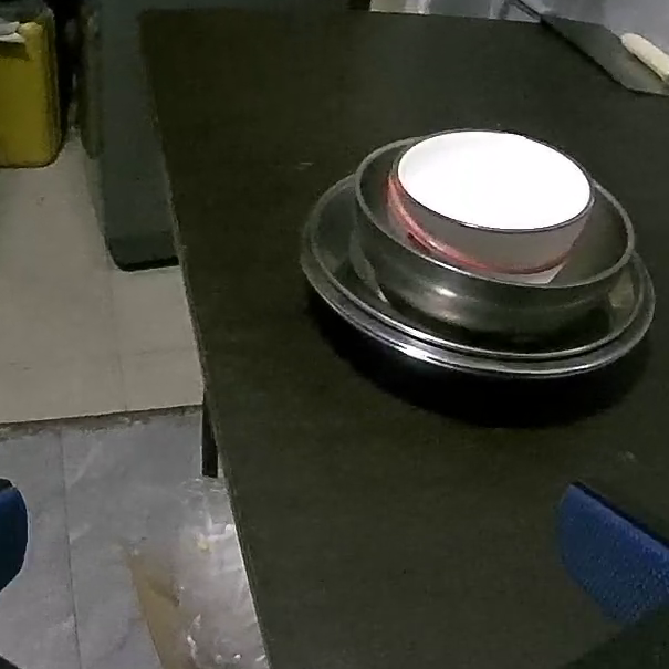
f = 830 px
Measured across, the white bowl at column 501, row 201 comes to 8.4 cm.
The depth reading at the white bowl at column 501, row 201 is 34.5 cm.
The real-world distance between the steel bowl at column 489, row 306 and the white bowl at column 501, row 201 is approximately 4.8 cm.
